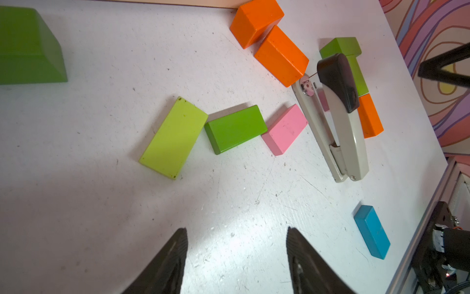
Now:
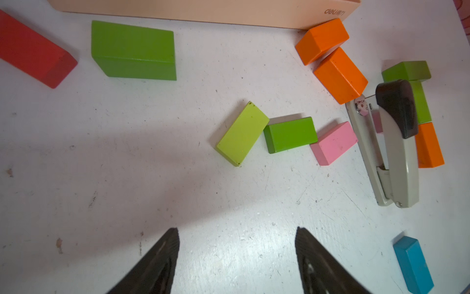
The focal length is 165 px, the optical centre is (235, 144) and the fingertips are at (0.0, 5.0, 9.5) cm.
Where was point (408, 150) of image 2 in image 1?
[353, 123]
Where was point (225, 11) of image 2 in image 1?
out of view
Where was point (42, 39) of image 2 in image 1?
out of view
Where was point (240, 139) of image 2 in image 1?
[172, 145]
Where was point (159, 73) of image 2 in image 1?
[30, 73]
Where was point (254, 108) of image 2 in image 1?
[186, 105]
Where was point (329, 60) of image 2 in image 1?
[267, 40]
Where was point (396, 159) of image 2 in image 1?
[345, 135]
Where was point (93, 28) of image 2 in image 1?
out of view
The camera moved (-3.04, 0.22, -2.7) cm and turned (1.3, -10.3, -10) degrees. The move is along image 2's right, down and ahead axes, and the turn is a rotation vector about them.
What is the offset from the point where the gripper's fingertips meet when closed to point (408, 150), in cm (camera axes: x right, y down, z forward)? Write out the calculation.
Same point in image 1: (353, 123)
Lens distortion: small
Without the rotation = (353, 123) rotated by (-1.3, 10.3, 10) degrees = (407, 151)
Shift in x = 407 − 408 = -1 px, too small to triangulate
Estimated depth ≈ 19.1 cm
Right of the camera = (x − centre x) × depth / focal length = (408 − 235) × 19.1 / 165 = 20.0 cm
Down from the camera = (y − centre y) × depth / focal length = (150 − 144) × 19.1 / 165 = 0.7 cm
Offset = (right, down, depth) − fingertips = (20.0, 0.7, 19.1) − (0.0, 5.0, 9.5) = (20.0, -4.3, 9.6) cm
Between the fingers? no
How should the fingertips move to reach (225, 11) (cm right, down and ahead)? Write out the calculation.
Same point in image 1: out of view, so can't triangulate
Estimated depth ≈ 17.2 cm
Right of the camera ≈ -1.1 cm
Down from the camera ≈ -13.0 cm
Offset = (right, down, depth) − fingertips = (-1.1, -13.0, 17.2) − (0.0, 5.0, 9.5) = (-1.1, -18.0, 7.7) cm
Between the fingers? no
